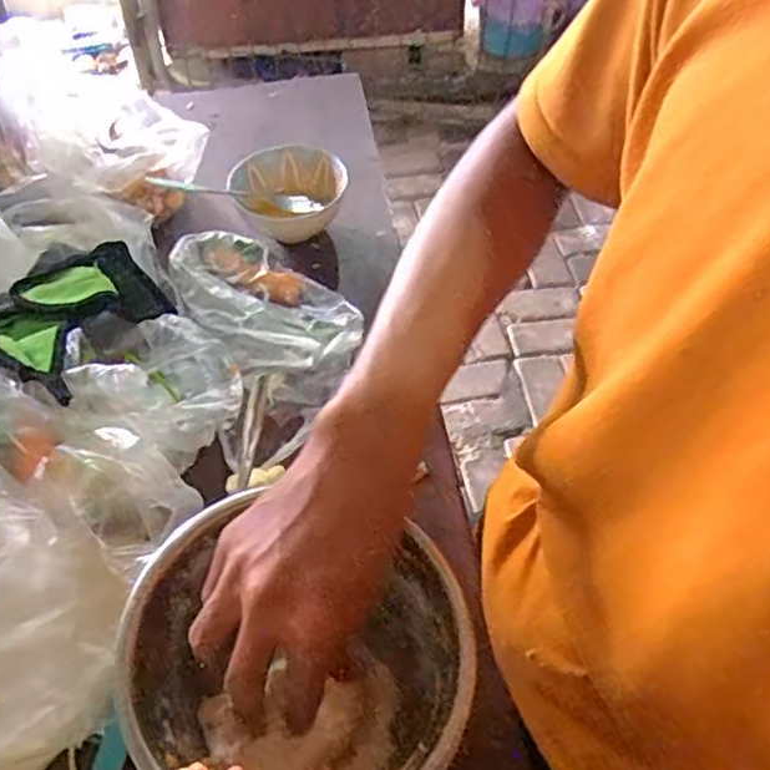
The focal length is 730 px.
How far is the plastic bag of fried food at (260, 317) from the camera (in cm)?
63.0
